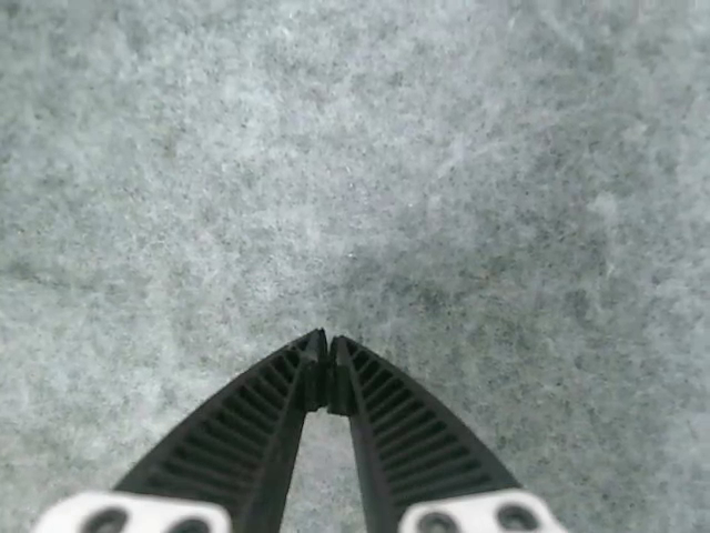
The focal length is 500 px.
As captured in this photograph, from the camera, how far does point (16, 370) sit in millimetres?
147

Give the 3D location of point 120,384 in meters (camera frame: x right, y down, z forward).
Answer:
(-0.070, 0.034, 0.144)

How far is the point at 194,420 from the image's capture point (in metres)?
0.093

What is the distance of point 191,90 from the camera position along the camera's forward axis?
150 mm

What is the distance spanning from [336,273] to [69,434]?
9.0 cm

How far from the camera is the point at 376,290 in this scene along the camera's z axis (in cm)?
14.0

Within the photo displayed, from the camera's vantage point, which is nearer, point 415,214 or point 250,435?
point 250,435

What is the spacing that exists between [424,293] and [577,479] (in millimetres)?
63

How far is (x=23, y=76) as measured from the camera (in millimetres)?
155

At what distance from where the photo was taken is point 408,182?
5.60 inches

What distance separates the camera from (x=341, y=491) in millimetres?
137

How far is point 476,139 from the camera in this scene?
0.465ft

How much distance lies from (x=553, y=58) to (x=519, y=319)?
0.074 m

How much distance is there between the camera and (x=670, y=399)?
0.133m

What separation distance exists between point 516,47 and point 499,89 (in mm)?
13

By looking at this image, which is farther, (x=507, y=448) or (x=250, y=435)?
(x=507, y=448)

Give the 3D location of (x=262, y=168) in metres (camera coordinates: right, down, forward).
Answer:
(-0.030, -0.029, 0.146)

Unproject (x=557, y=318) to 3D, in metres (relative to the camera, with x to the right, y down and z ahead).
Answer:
(0.052, 0.014, 0.136)

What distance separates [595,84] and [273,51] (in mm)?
93

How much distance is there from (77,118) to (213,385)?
3.57 inches
